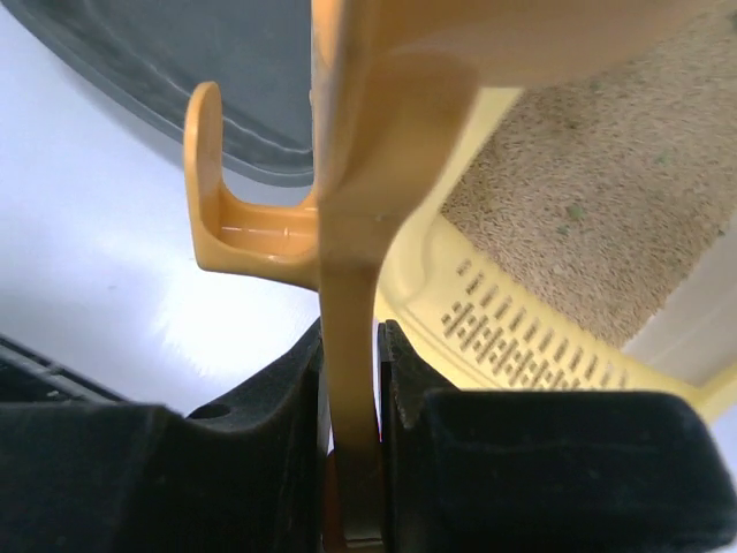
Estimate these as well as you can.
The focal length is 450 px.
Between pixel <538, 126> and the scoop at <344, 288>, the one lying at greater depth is pixel <538, 126>.
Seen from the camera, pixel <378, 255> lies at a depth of 8 cm.
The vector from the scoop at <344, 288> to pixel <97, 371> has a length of 35 cm.
